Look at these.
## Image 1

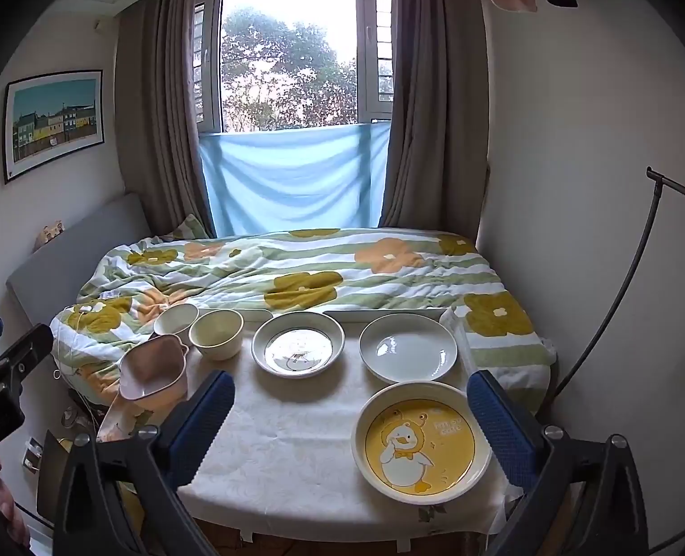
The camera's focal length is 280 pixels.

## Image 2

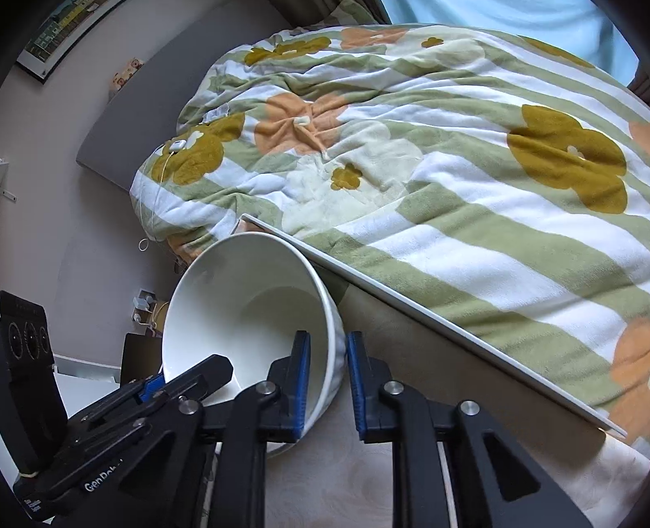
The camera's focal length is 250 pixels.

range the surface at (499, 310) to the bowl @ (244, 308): 284 mm.
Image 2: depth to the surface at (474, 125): 357 mm.
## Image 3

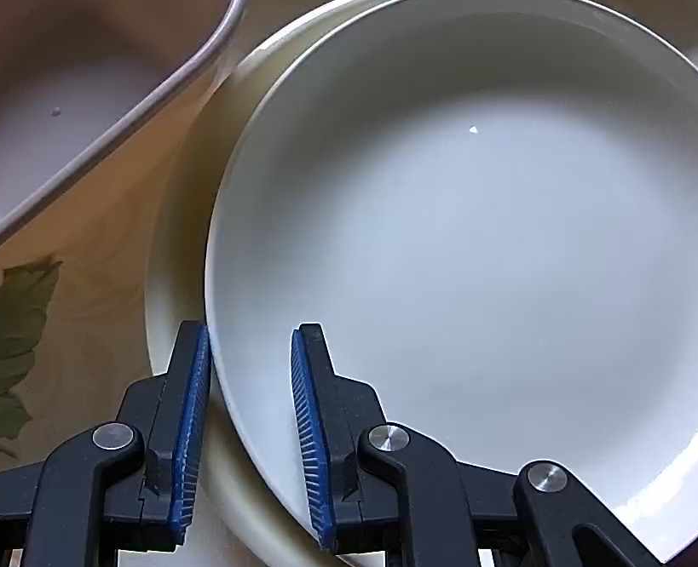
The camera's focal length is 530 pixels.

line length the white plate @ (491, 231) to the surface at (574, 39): 73 mm.
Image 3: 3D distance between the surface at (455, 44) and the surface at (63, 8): 177 mm.
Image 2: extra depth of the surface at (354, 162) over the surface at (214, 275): 306 mm.
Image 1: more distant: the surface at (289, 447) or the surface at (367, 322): The surface at (367, 322).
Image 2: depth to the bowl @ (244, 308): 165 mm.
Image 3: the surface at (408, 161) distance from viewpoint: 158 mm.
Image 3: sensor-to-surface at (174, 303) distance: 130 mm.
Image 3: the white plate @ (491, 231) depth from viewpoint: 158 mm.
